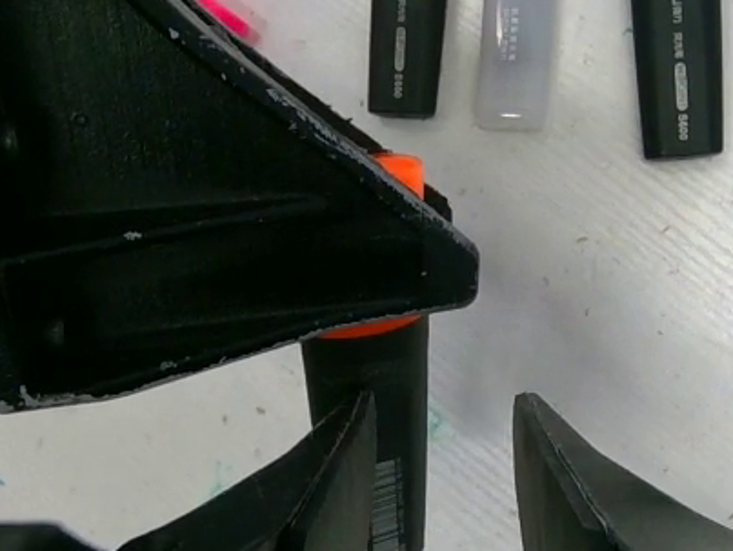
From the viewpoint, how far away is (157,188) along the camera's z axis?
11.1cm

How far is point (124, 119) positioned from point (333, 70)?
0.166 metres

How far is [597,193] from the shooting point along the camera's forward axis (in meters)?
0.230

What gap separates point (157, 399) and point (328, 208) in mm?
195

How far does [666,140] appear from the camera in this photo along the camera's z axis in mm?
213

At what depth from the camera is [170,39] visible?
0.103 meters

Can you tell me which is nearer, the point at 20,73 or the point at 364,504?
the point at 20,73

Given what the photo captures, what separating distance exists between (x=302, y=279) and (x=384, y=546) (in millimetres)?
71

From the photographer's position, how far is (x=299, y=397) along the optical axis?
0.269m

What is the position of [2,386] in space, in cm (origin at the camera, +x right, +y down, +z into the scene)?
(-5.0, 1.5, 10.4)

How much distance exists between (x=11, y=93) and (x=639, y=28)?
18.3cm

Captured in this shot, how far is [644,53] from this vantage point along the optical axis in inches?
8.48

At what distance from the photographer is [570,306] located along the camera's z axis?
0.234m

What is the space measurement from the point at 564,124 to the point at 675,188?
42 millimetres

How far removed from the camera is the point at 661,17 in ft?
0.690

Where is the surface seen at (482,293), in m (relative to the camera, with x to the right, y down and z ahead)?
(0.040, 0.006, 0.244)

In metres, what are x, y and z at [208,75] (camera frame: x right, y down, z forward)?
(-0.022, -0.029, 0.107)

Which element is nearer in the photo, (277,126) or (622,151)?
(277,126)

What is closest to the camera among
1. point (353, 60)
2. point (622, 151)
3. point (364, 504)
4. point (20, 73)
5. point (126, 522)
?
point (20, 73)

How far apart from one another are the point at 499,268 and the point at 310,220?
134 mm

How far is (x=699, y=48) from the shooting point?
0.207 metres

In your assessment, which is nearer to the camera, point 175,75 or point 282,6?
point 175,75

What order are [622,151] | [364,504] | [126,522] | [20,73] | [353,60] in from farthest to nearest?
[126,522]
[353,60]
[622,151]
[364,504]
[20,73]
